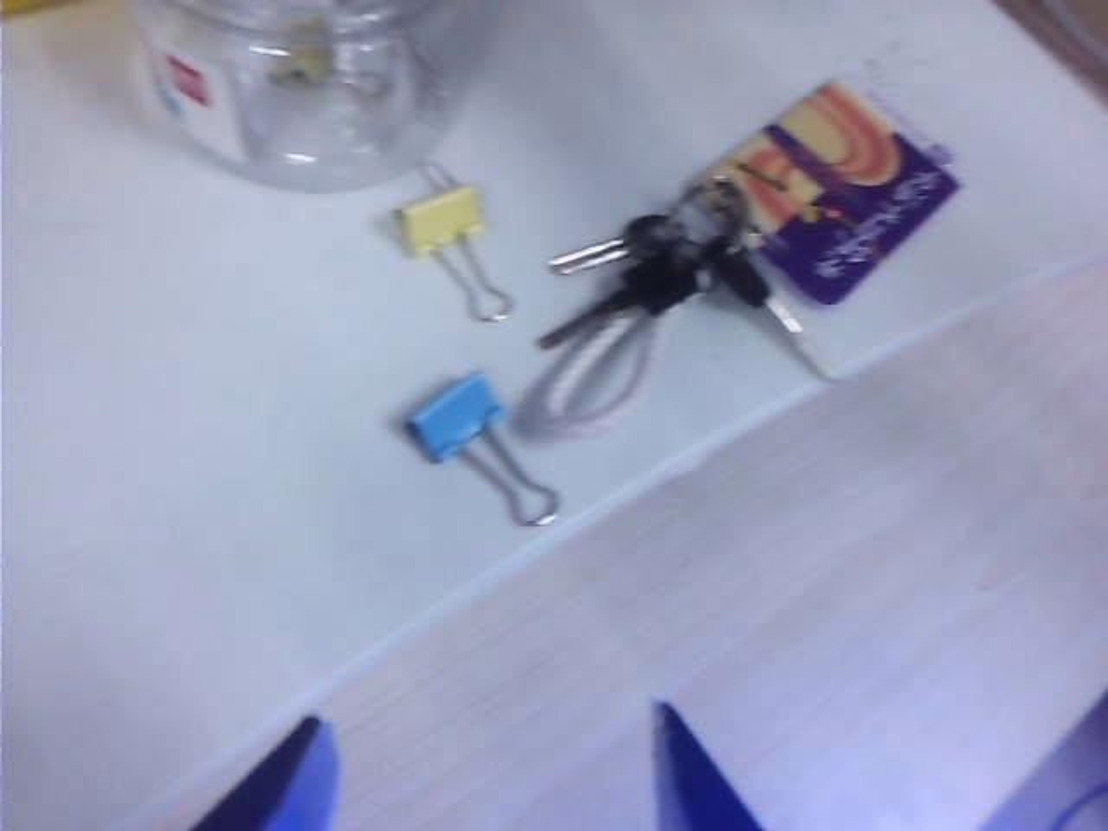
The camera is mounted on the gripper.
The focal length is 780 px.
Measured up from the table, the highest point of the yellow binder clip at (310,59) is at 2.3 inches.
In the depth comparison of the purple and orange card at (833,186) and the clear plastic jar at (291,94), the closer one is the clear plastic jar.
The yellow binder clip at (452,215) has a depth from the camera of 10.1 inches.
